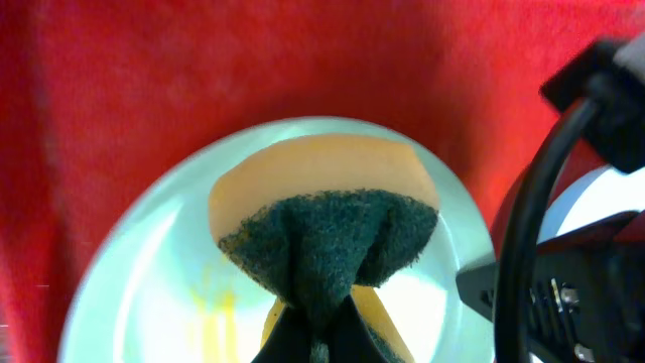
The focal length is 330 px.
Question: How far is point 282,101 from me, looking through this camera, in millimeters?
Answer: 146 millimeters

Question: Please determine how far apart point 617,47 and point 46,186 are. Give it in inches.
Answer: 7.6 inches

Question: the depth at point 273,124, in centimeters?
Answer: 14.2 centimeters

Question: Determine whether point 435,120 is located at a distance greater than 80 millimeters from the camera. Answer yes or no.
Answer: yes

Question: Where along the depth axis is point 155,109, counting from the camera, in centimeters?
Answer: 12.9 centimeters

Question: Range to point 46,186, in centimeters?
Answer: 11.9 centimeters

